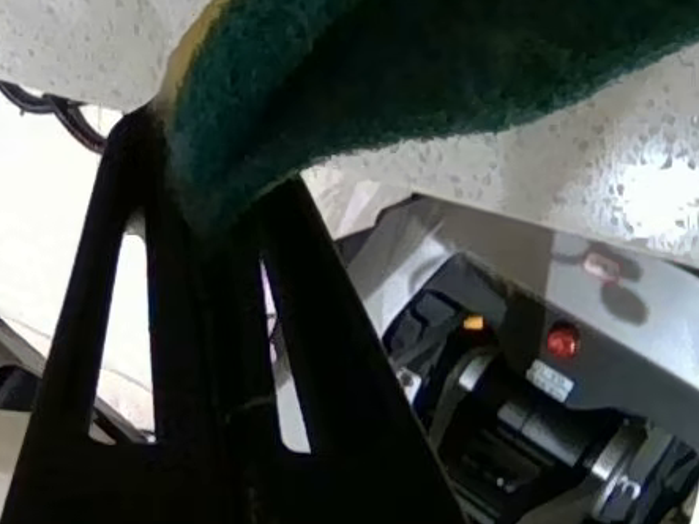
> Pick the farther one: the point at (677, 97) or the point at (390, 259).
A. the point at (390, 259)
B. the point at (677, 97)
A.
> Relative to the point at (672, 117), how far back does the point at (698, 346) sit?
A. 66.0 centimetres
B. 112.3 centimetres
A.
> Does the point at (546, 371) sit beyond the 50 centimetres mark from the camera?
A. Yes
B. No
A.
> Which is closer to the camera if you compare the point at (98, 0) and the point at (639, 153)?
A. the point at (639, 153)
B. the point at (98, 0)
A.
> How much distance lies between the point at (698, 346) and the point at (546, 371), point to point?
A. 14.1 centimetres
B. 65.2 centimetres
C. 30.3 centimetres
A.
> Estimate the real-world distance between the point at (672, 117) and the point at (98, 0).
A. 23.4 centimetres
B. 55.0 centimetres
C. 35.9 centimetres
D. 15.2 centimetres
A.
